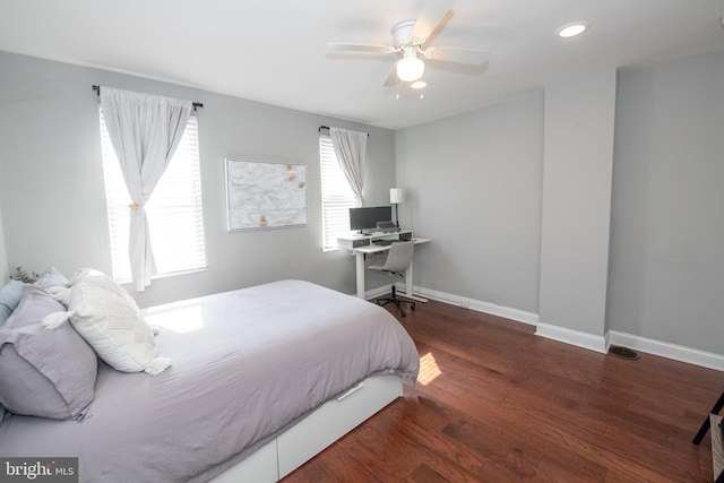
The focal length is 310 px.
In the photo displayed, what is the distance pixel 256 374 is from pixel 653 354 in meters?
3.47

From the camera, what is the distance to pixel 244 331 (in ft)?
6.12

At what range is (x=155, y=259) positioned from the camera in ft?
9.20

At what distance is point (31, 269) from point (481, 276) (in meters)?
4.35

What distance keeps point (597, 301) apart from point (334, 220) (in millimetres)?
3025

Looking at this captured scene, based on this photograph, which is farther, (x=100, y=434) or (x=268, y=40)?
(x=268, y=40)

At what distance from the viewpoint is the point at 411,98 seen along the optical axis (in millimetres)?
3418

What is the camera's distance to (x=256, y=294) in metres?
2.65

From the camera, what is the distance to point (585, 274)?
9.85 ft

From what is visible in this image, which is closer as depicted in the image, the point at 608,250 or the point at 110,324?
the point at 110,324

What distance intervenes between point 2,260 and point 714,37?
523 centimetres

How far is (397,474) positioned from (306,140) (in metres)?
3.41

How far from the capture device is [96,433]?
1.14m

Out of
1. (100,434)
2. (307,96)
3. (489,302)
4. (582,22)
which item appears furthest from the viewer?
(489,302)

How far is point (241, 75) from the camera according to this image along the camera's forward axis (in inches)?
106

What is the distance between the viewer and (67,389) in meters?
1.16

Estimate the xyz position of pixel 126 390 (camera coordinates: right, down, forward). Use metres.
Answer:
(-0.98, 0.62, 1.30)

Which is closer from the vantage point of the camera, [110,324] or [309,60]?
[110,324]

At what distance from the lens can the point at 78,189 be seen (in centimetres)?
246

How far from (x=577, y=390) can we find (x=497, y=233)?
1941mm

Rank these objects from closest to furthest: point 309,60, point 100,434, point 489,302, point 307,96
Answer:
point 100,434 → point 309,60 → point 307,96 → point 489,302

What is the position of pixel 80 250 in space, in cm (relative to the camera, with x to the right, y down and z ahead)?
(-223, 7, 248)

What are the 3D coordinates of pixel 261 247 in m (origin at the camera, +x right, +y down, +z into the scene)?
(-1.13, 0.06, 3.53)
